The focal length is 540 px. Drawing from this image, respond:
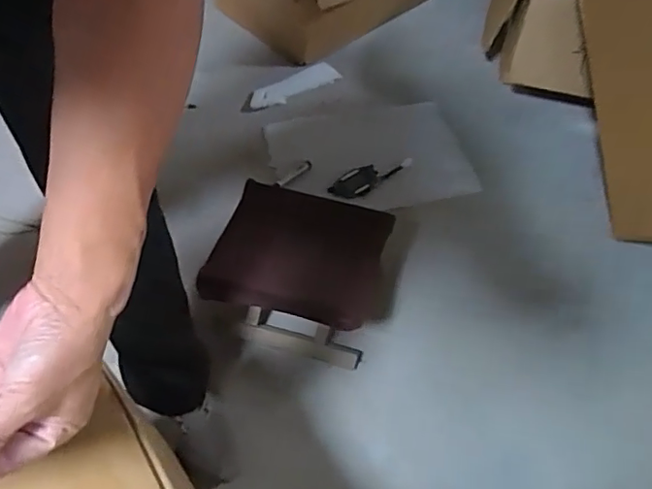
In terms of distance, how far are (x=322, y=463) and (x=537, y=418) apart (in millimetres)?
398

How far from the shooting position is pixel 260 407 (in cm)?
94.9

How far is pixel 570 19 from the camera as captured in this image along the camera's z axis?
1331mm

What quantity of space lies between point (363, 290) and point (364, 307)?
0.029 meters

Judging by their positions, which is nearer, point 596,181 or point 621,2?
point 621,2

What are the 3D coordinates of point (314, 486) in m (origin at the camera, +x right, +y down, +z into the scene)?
(-0.018, 0.400, 0.887)

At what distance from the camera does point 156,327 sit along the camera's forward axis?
0.806 metres

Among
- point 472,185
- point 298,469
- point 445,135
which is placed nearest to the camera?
point 298,469

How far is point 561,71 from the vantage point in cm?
141.0

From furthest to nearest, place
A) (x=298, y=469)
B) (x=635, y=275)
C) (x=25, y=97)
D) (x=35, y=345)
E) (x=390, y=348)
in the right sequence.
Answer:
1. (x=635, y=275)
2. (x=390, y=348)
3. (x=298, y=469)
4. (x=25, y=97)
5. (x=35, y=345)

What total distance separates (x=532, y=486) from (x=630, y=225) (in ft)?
3.097

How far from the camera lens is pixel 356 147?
4.699ft

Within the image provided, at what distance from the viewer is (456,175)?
132.5cm

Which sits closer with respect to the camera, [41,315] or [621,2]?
[41,315]

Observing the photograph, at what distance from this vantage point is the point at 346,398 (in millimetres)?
967

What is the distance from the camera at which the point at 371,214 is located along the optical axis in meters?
0.962

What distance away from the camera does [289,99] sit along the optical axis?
1.487 metres

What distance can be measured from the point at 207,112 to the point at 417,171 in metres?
0.584

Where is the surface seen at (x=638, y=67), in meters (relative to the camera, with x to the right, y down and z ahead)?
(0.743, -0.420, 1.299)

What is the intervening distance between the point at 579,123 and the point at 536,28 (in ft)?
0.900

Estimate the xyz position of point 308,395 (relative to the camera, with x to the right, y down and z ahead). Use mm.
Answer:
(-32, 271, 966)

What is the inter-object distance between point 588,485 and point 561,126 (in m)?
0.923

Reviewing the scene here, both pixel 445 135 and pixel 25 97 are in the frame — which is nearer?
pixel 25 97
